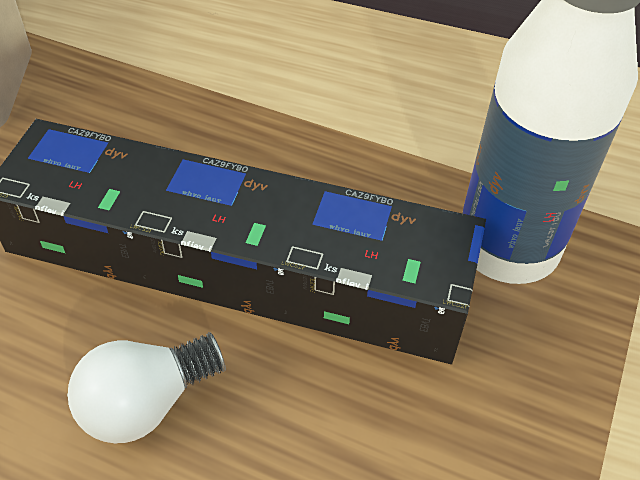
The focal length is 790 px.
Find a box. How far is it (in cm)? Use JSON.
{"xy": [242, 237], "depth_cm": 31.2}
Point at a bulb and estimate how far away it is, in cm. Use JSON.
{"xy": [136, 385], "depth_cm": 27.7}
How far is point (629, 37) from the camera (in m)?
0.262
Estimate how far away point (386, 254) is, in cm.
30.9
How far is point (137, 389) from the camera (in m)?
0.277
